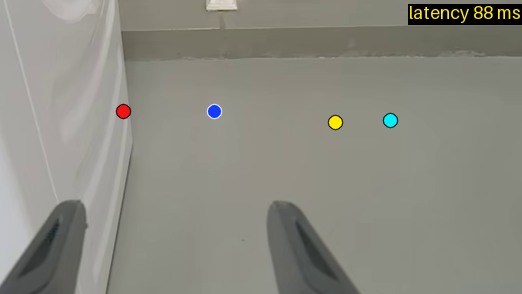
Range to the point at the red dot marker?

592 millimetres

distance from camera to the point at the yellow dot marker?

801 millimetres

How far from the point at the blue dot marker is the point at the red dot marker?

223 millimetres

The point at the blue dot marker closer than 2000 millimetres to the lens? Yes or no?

yes

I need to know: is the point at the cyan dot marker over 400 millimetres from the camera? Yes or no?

yes

